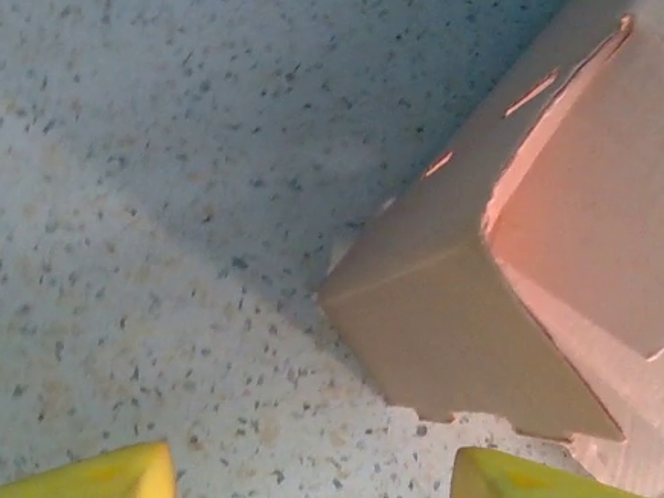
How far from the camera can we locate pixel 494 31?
236mm

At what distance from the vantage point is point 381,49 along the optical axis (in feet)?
0.703

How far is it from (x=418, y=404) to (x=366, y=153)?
84 millimetres

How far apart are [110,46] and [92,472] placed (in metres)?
0.142

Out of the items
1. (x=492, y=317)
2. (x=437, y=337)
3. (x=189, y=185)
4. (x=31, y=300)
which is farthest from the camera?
(x=189, y=185)

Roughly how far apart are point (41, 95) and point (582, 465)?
20.3cm

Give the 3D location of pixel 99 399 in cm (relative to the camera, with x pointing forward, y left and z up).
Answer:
(15.1, 6.1, -3.9)

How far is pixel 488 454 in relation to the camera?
0.085m

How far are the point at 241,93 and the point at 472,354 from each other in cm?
11.5

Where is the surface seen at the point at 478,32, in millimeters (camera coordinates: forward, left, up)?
(233, -57, 83)

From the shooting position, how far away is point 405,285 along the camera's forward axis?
0.408 feet

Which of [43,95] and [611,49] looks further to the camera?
[43,95]

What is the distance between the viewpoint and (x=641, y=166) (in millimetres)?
110

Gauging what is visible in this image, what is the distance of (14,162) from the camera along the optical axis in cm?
16.0

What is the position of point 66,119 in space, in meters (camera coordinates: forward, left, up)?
(0.168, 0.077, 0.037)

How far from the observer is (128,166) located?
17.1 centimetres

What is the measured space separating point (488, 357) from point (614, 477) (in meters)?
0.116

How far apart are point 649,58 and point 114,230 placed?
0.133m

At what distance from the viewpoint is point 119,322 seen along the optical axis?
158mm

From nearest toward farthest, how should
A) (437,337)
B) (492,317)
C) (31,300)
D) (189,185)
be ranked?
1. (492,317)
2. (437,337)
3. (31,300)
4. (189,185)

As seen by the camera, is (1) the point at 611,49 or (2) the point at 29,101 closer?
(1) the point at 611,49

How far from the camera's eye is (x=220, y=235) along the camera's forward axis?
17.5cm

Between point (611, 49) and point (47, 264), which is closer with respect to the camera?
point (611, 49)
